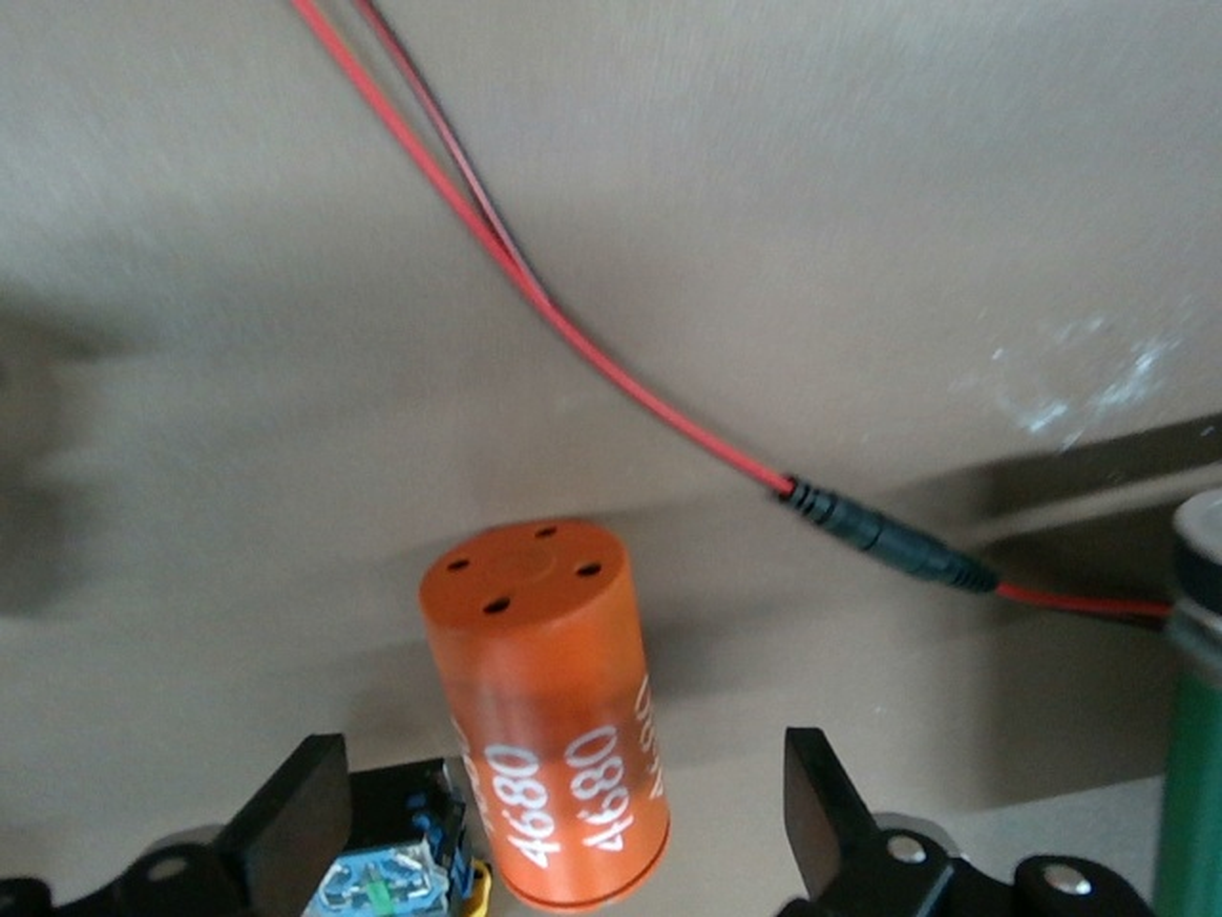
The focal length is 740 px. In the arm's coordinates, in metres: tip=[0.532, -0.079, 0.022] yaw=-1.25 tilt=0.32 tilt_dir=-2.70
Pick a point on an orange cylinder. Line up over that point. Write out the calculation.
Orange cylinder: pixel (554, 719)
Spot straight below the gripper: (570, 746)
Gap right in the picture ≈ -0.002 m
Gap up in the picture ≈ 0.016 m
Picture right, in the arm's axes = (cos(yaw), sin(yaw)) = (cos(-1.25), sin(-1.25)) = (0.315, -0.949)
Picture up, in the arm's axes = (-sin(yaw), cos(yaw)) = (0.949, 0.315)
Move = gap right · picture right + gap up · picture up = -0.002 · (0.315, -0.949) + 0.016 · (0.949, 0.315) = (0.015, 0.007) m
Target = tip + move = (0.532, -0.079) + (0.015, 0.007) = (0.547, -0.072) m
Length of the move = √(0.015² + 0.007²) = 0.017 m
Already lined up (within 0.02 m)? 0.017 < 0.02, so yes
